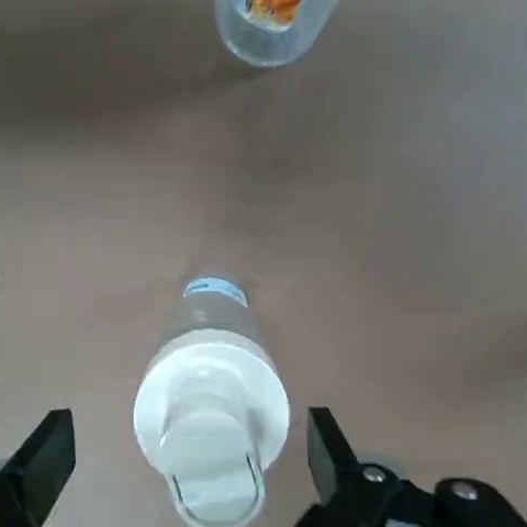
How much lateral travel brings the tool tip in line with the white cap at pixel (211, 412), in inches? Answer in JSON. Positive means right.
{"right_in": 0.3}
